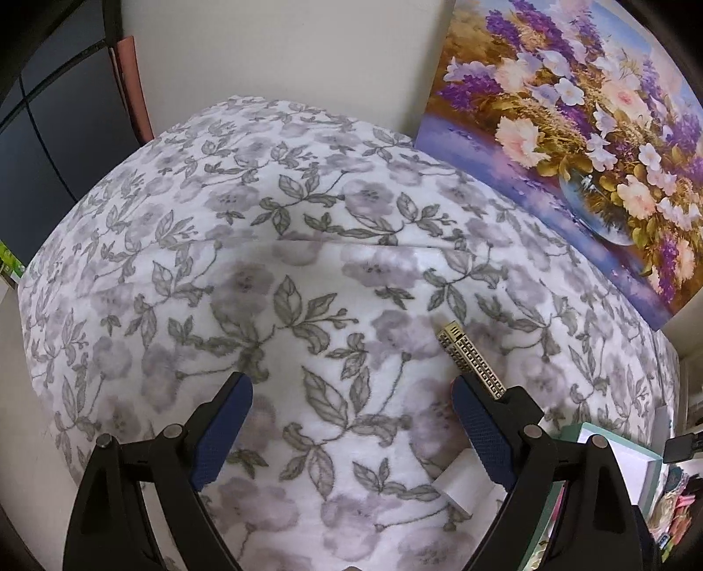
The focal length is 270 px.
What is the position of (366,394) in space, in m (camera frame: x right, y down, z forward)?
(0.013, 0.076, 0.212)

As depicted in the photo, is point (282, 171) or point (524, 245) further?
point (282, 171)

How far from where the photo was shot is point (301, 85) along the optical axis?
43.1 cm

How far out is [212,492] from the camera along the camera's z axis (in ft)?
0.52

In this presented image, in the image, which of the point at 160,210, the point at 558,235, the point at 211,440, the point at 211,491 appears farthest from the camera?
the point at 558,235

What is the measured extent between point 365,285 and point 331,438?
0.466ft

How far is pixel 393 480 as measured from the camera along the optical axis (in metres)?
0.18

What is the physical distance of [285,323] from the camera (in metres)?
0.23

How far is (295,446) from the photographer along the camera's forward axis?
18.7cm

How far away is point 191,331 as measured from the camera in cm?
22.1

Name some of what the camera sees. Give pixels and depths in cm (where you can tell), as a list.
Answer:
- white block (462, 488): 15.4 cm
- teal-rimmed tray (650, 475)
- gold patterned bar (470, 360): 20.9 cm
- floral bedspread (264, 264): 25.8 cm

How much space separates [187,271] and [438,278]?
0.26 m

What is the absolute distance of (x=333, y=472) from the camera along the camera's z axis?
180mm

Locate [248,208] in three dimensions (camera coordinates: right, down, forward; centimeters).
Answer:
(-12.3, -11.3, 29.7)

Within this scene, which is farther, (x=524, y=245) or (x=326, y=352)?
(x=524, y=245)

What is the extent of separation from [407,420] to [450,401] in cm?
4.2

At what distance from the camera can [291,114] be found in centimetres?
42.7

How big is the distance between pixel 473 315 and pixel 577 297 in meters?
0.19
